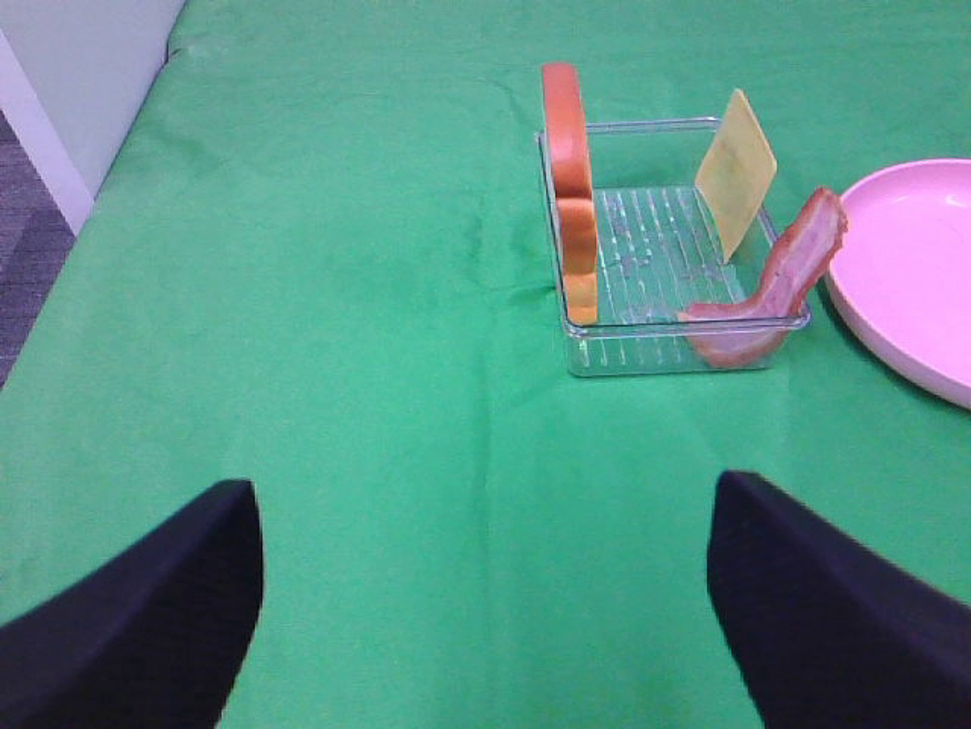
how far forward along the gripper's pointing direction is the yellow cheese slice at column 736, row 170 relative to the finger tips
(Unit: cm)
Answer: 38.4
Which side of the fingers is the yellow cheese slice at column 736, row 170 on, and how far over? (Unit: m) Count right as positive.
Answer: 0.168
